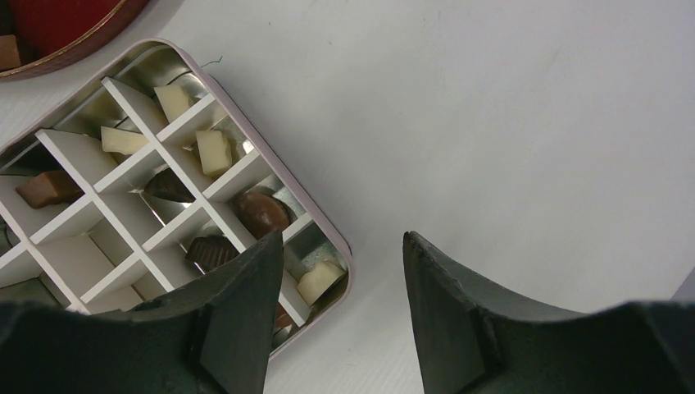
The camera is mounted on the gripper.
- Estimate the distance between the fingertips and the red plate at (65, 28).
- 24.9 cm
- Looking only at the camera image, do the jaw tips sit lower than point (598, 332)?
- no
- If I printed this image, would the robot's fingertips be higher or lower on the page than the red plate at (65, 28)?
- lower
